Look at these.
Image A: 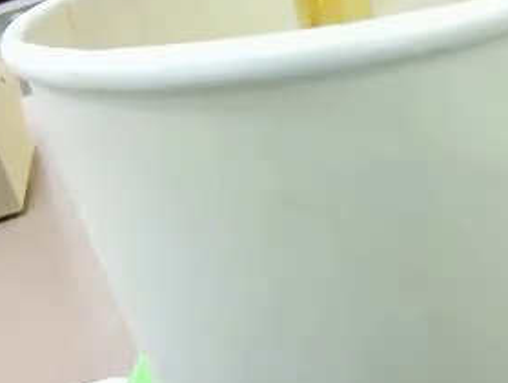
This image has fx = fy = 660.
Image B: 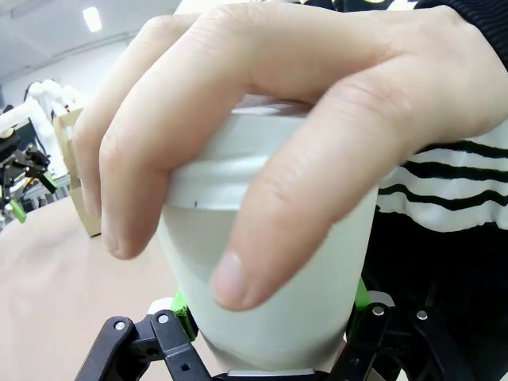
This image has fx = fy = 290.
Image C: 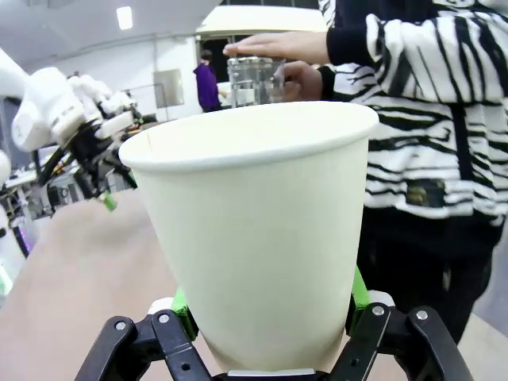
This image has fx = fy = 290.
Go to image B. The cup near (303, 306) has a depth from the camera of 8.0 centimetres.
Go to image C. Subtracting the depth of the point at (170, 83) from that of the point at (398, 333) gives -558.6 centimetres.
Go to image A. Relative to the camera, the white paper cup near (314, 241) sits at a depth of 6.6 centimetres.
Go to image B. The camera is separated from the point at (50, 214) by 63.8 centimetres.
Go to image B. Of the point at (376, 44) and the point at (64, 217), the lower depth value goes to the point at (376, 44).
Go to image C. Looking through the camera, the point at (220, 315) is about 8.3 centimetres away.
